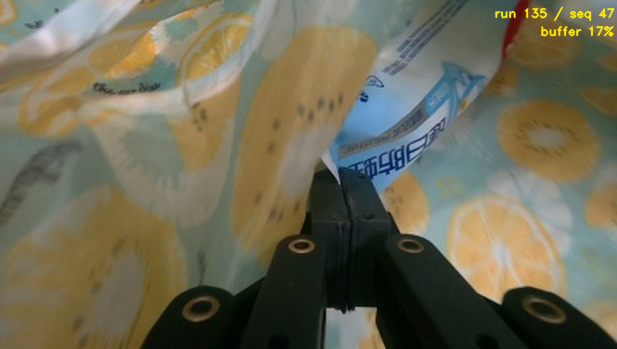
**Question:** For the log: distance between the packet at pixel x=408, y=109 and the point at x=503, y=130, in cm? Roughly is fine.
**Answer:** 7

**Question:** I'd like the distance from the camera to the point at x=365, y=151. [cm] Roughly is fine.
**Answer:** 11

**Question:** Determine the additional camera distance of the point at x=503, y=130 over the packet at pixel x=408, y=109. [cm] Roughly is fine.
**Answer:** 4

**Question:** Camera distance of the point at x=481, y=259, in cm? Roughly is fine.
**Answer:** 13

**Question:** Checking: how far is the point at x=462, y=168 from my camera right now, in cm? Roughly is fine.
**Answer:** 14

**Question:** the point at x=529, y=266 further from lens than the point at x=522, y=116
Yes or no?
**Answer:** No

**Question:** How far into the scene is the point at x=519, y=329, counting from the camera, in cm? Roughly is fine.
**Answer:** 5

